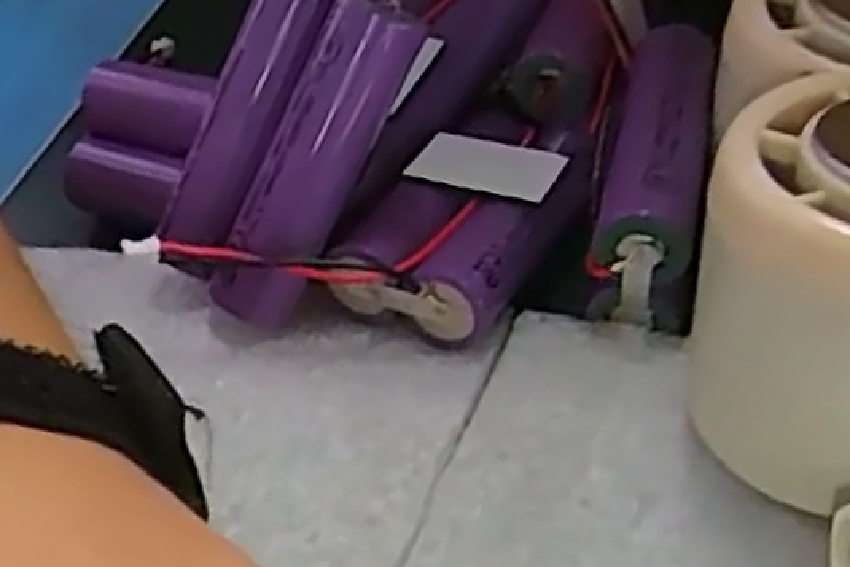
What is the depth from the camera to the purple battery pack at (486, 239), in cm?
25.0
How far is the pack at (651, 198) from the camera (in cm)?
24.8
